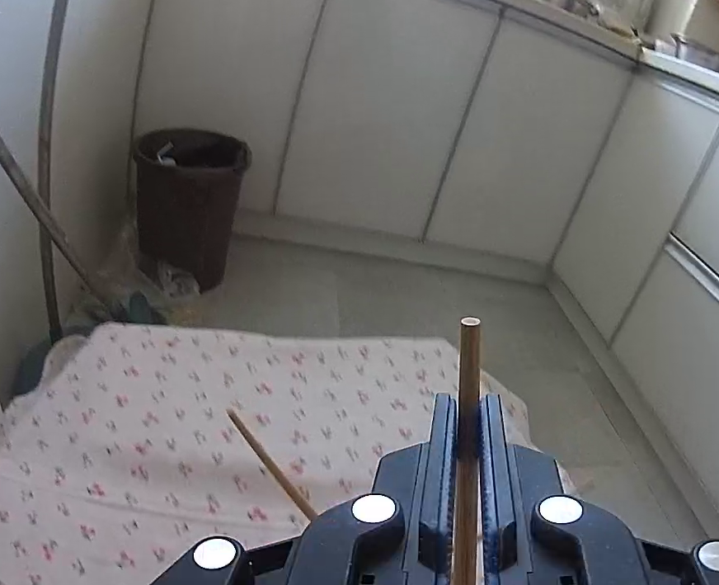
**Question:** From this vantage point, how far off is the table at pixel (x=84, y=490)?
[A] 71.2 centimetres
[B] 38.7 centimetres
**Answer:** B

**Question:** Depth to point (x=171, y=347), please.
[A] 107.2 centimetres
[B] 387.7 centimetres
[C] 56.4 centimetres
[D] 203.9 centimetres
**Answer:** C

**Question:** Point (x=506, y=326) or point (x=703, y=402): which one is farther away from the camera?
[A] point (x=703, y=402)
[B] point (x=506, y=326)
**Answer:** B

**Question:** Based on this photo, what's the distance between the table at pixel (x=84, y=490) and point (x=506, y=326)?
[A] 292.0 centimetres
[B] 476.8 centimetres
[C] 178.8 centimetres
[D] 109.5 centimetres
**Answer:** D

